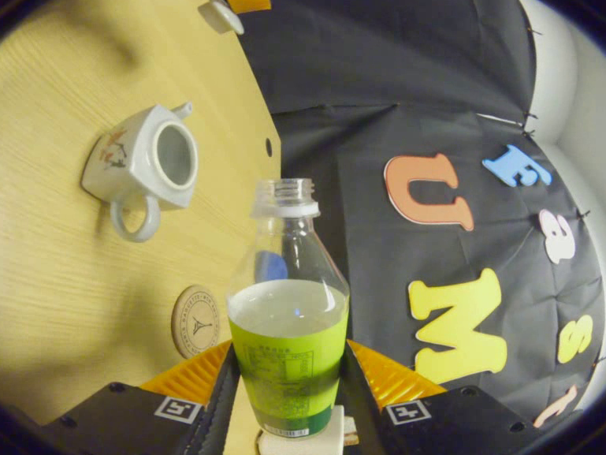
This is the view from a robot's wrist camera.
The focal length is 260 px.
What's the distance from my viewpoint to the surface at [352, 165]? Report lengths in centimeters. approximately 77.1 centimeters
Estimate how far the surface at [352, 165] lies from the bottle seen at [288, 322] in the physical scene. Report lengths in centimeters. approximately 74.2 centimeters
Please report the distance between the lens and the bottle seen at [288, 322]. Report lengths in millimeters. approximately 94 millimeters
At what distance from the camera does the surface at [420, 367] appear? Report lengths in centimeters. approximately 45.9 centimeters
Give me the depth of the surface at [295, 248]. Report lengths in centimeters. approximately 10.6 centimeters
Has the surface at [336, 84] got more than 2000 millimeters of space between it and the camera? no
